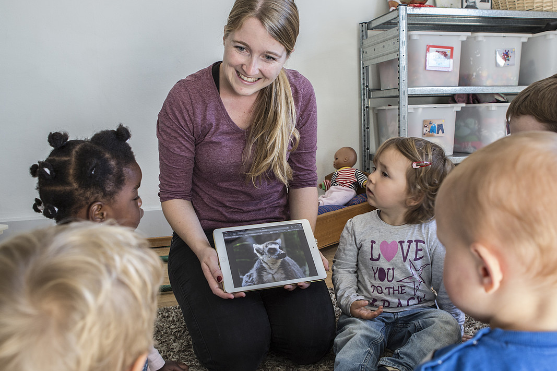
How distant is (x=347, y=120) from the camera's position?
8.17 feet

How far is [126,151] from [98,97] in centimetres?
117

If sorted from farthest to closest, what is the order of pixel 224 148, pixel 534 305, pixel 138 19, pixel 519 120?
pixel 138 19
pixel 224 148
pixel 519 120
pixel 534 305

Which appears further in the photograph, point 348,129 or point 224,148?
point 348,129

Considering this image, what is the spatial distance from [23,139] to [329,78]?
4.83ft

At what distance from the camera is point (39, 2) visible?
6.75 ft

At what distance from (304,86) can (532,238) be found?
0.97m

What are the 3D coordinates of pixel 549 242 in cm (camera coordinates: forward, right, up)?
(46, 27, -6)

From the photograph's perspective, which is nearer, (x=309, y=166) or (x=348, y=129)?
(x=309, y=166)

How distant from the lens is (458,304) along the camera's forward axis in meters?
0.56

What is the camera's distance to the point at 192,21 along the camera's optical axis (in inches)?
86.9

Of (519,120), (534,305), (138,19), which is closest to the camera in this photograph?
(534,305)

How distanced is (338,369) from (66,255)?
2.32ft

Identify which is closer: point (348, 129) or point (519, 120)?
point (519, 120)

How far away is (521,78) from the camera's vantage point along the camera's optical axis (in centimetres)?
239

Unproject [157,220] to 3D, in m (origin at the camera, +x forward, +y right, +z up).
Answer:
(2.35, -0.60, -0.17)

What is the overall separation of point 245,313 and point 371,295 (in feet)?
1.08

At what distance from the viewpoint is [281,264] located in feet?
3.79

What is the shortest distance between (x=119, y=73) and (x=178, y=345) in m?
1.37

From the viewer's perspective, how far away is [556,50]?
2.24 metres

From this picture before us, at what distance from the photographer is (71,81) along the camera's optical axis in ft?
7.05

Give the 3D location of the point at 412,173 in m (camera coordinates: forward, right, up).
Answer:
(1.21, 0.35, 0.03)

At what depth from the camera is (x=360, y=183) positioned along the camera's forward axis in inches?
88.3
